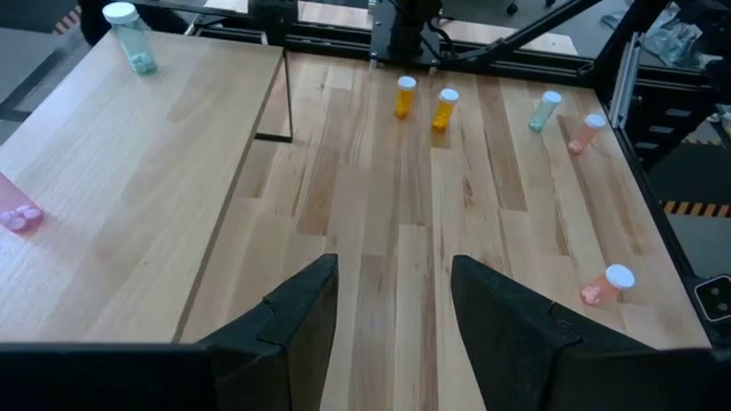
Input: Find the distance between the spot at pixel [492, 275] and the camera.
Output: 3.6 inches from the camera.
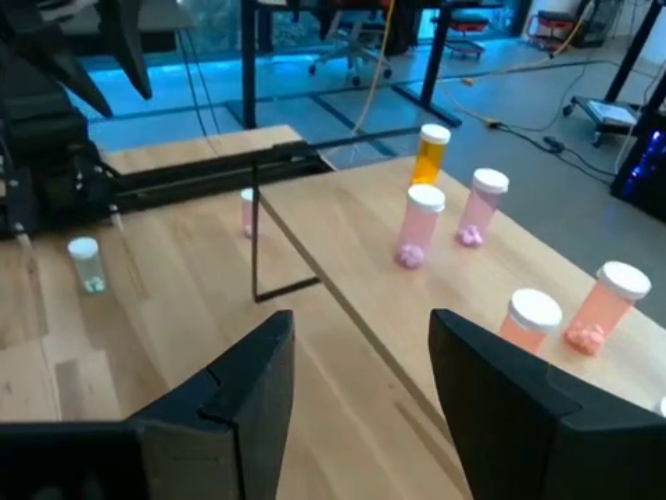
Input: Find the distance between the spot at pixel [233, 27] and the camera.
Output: 134.2 inches from the camera.
